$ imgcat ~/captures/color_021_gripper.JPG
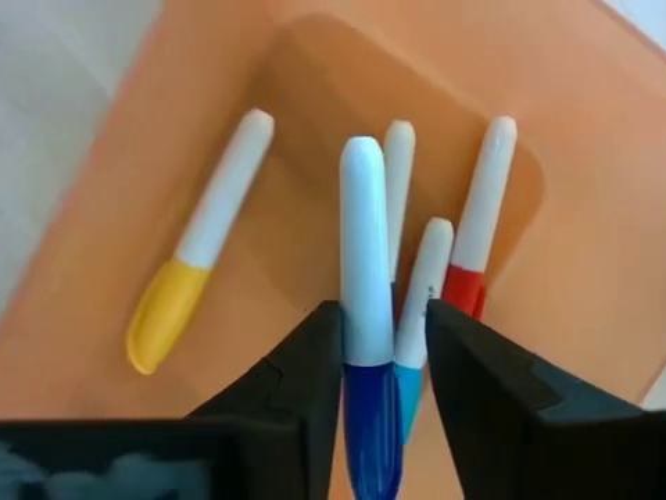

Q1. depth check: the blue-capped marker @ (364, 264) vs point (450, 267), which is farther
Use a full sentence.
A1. Of the blue-capped marker @ (364, 264) and point (450, 267), the one with the larger depth is point (450, 267).

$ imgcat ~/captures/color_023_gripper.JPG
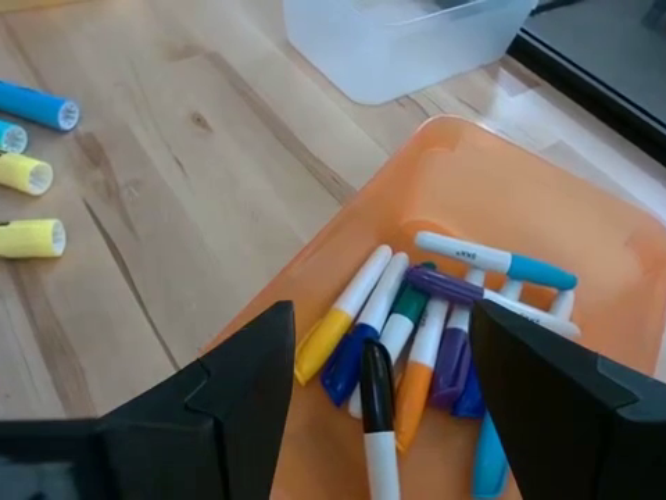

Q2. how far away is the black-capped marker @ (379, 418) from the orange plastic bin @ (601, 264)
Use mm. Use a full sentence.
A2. The straight-line distance between the orange plastic bin @ (601, 264) and the black-capped marker @ (379, 418) is 142mm.

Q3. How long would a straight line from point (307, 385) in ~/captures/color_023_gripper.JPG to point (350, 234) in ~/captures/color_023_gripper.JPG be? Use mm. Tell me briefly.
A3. distance from point (307, 385) in ~/captures/color_023_gripper.JPG to point (350, 234) in ~/captures/color_023_gripper.JPG is roughly 72mm

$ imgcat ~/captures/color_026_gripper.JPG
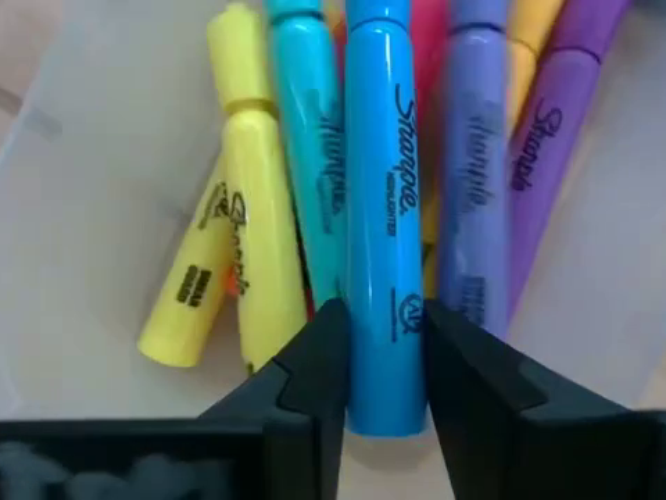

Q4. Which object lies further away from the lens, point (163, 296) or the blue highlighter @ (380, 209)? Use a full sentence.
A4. Between the blue highlighter @ (380, 209) and point (163, 296), the one that lies farther from the camera is point (163, 296).

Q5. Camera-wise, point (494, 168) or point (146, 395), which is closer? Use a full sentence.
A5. Between point (494, 168) and point (146, 395), the one closer to the camera is point (494, 168).

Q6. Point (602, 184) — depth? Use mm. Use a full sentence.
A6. Relative to the camera, point (602, 184) sits at a depth of 141mm.

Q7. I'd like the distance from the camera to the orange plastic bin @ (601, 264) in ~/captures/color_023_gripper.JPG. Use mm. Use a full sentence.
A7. Looking through the camera, the orange plastic bin @ (601, 264) in ~/captures/color_023_gripper.JPG is about 228mm away.

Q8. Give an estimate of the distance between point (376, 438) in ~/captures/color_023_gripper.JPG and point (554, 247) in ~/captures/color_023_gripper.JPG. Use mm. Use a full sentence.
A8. The vector from point (376, 438) in ~/captures/color_023_gripper.JPG to point (554, 247) in ~/captures/color_023_gripper.JPG has a length of 143mm.

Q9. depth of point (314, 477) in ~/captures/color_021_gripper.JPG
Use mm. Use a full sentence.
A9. Seen from the camera, point (314, 477) in ~/captures/color_021_gripper.JPG lies at a depth of 69mm.

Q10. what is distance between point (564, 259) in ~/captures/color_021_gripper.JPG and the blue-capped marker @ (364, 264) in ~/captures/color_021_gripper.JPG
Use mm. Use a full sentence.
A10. Taking depth into account, point (564, 259) in ~/captures/color_021_gripper.JPG and the blue-capped marker @ (364, 264) in ~/captures/color_021_gripper.JPG are 107mm apart.

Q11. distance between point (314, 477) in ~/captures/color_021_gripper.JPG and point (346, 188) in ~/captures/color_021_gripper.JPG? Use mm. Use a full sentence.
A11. Measured in 3D, the distance from point (314, 477) in ~/captures/color_021_gripper.JPG to point (346, 188) in ~/captures/color_021_gripper.JPG is 58mm.

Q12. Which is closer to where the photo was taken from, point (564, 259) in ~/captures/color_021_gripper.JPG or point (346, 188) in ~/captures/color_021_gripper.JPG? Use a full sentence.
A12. Of point (564, 259) in ~/captures/color_021_gripper.JPG and point (346, 188) in ~/captures/color_021_gripper.JPG, the camera is closer to point (346, 188) in ~/captures/color_021_gripper.JPG.

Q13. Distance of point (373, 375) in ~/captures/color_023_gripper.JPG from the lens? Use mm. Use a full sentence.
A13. Seen from the camera, point (373, 375) in ~/captures/color_023_gripper.JPG lies at a depth of 190mm.

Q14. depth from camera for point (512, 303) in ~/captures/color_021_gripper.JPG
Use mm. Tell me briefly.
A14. The camera is separated from point (512, 303) in ~/captures/color_021_gripper.JPG by 169mm.

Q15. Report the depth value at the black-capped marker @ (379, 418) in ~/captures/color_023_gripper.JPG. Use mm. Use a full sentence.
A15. The distance from the camera to the black-capped marker @ (379, 418) in ~/captures/color_023_gripper.JPG is 180mm.

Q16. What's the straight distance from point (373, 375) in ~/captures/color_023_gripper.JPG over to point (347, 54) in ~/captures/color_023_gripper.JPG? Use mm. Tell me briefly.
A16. From point (373, 375) in ~/captures/color_023_gripper.JPG to point (347, 54) in ~/captures/color_023_gripper.JPG it is 220mm.

